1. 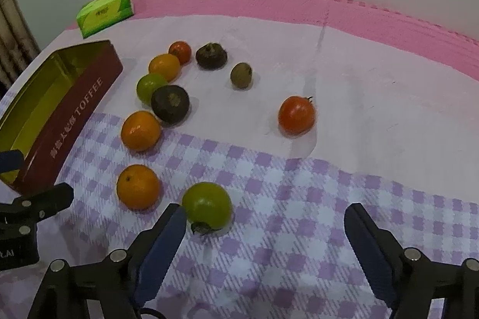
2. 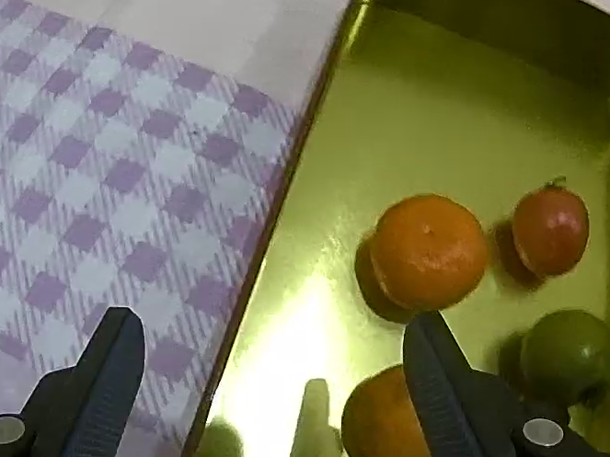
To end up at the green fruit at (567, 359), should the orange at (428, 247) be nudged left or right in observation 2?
Right
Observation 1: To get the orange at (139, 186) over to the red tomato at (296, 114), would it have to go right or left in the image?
Right
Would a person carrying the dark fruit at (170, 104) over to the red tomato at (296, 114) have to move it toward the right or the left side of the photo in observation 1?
Right
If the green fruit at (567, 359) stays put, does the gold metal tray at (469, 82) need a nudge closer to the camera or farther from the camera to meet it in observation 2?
Closer
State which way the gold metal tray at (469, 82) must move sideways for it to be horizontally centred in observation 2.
Left
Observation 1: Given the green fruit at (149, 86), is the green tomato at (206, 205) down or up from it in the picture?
Down
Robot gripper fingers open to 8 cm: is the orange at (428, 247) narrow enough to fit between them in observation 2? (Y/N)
Y
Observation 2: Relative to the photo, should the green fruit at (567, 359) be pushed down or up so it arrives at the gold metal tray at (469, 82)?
Up
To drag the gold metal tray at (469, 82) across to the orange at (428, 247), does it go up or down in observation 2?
Down
